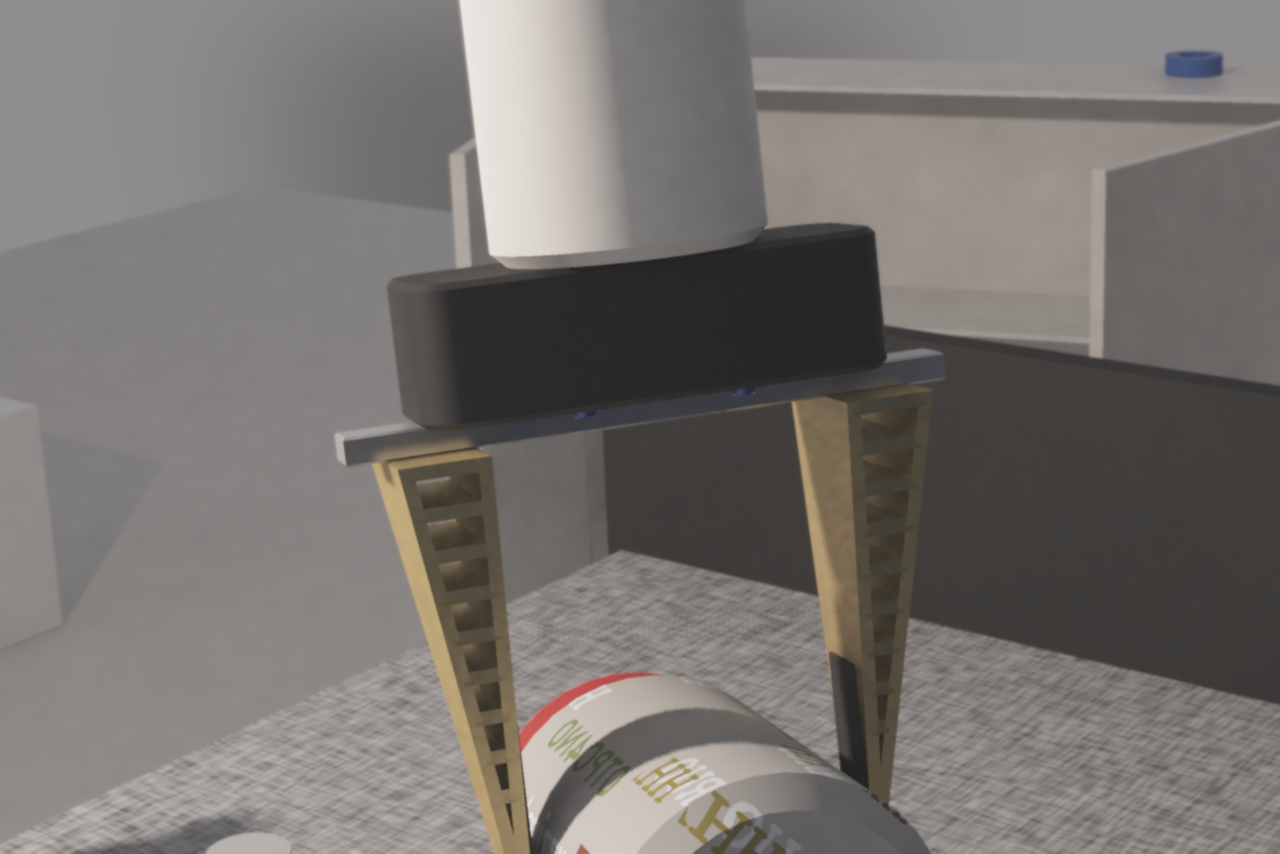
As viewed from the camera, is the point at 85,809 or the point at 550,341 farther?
the point at 85,809

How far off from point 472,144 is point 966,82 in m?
0.54

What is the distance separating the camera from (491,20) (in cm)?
49.1

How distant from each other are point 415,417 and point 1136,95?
6.522ft

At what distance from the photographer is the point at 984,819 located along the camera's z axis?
4.180ft

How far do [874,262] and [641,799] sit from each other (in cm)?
12.1

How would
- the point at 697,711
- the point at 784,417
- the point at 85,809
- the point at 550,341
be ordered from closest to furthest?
the point at 550,341 < the point at 697,711 < the point at 85,809 < the point at 784,417

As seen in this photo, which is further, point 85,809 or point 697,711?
point 85,809

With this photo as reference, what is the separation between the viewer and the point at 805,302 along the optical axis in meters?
0.51

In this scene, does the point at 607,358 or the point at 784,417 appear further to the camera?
the point at 784,417

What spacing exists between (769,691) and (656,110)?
0.98m

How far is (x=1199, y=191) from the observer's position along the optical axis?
2.15 meters

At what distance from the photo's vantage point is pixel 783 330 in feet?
1.66

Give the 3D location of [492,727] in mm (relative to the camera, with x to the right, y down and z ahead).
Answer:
(-31, 63, 521)

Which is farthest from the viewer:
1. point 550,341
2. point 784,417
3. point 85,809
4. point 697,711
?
point 784,417

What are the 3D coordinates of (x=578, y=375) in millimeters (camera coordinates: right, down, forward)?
(-12, -10, 497)

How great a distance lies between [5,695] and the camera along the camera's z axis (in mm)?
3629

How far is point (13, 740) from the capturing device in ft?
11.40

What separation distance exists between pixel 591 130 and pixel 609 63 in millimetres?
13

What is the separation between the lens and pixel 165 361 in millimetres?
5364

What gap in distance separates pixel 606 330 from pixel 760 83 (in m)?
2.07

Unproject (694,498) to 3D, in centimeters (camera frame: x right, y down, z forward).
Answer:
(3.6, 4.7, 162.7)

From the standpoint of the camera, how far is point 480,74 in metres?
0.50
